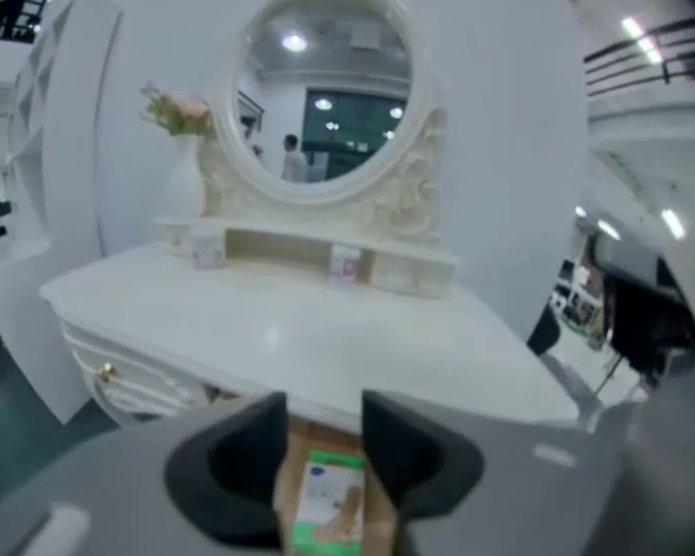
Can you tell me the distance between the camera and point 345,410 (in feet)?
0.530

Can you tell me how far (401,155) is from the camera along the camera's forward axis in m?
0.435

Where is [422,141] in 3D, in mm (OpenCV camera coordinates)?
(177, -312, 427)

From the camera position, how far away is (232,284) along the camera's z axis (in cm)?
33.4

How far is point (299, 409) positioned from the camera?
0.524 feet

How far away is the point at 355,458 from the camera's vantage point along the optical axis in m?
0.212

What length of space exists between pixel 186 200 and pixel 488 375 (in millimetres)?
671

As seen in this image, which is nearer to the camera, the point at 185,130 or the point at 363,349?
the point at 363,349

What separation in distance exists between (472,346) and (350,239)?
0.923 ft

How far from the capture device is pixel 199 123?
359mm

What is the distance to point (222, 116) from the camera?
40.0cm

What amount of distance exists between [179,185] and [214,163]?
4.41 inches

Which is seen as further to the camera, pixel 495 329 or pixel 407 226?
pixel 407 226

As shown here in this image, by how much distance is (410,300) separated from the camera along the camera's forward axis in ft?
1.340

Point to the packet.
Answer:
(330, 500)

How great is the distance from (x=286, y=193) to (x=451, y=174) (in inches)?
16.73

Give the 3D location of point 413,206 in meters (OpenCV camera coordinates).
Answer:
(0.155, -0.168, 0.473)

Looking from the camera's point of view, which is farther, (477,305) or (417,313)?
(477,305)
